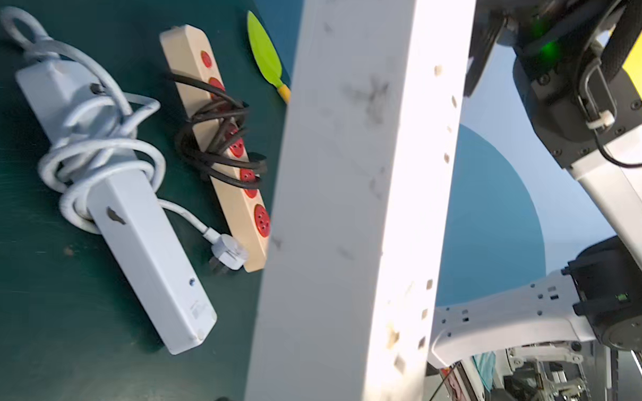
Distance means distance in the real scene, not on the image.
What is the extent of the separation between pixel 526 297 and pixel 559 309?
0.04 meters

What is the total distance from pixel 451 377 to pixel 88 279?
0.91m

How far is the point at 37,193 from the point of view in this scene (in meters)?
0.28

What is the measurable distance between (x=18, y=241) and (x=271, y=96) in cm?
37.5

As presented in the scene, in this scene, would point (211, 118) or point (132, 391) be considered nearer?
point (132, 391)

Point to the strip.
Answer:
(354,182)

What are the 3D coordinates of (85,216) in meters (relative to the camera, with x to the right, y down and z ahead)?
(-0.177, 0.011, 0.298)

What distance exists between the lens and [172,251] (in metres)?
0.32

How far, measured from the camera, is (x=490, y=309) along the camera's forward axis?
0.43m

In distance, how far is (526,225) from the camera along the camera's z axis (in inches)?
26.56

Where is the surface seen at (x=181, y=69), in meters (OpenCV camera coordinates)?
(-0.134, -0.120, 0.366)

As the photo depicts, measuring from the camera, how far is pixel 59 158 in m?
0.26

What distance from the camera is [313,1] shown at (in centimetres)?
6.0

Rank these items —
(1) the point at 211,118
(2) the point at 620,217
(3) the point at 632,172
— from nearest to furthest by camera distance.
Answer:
1. (3) the point at 632,172
2. (2) the point at 620,217
3. (1) the point at 211,118

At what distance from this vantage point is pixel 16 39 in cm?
28.8

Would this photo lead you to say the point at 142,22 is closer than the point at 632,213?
No

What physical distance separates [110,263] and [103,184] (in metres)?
0.07

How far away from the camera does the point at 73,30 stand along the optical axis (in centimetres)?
33.6
